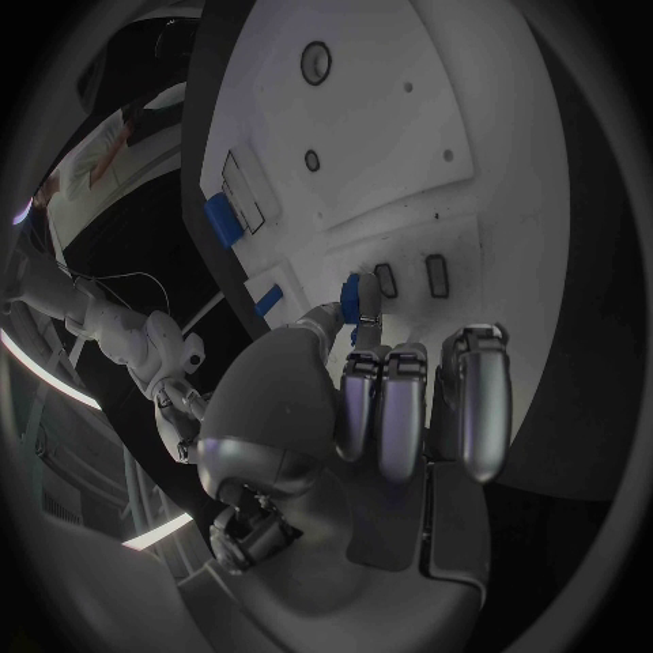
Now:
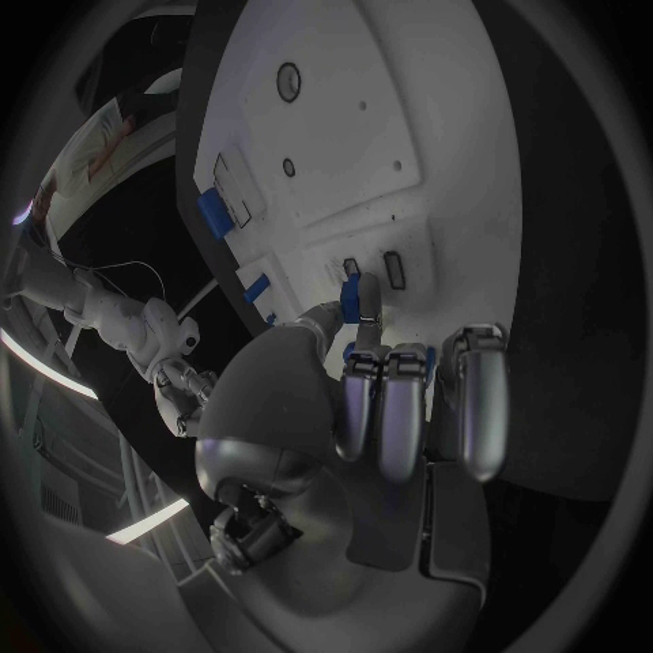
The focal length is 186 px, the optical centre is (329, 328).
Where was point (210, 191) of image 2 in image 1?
[217, 196]
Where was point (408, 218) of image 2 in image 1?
[454, 216]
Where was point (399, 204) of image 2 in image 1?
[444, 201]
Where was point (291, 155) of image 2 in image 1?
[316, 146]
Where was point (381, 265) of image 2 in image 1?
[421, 271]
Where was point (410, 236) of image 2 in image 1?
[458, 236]
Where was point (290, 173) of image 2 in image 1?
[313, 167]
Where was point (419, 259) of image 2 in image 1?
[467, 262]
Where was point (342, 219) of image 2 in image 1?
[373, 219]
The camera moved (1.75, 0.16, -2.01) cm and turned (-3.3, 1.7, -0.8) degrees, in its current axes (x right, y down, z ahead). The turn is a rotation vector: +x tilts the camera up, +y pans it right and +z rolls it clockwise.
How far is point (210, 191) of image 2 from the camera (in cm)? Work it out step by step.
Same point in image 1: (217, 196)
Lens distortion: too large to triangulate
Estimated depth ≈ 20.5 cm
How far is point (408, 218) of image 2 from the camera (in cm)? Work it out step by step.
Same point in image 1: (454, 216)
Lens distortion: too large to triangulate
Estimated depth ≈ 9.8 cm
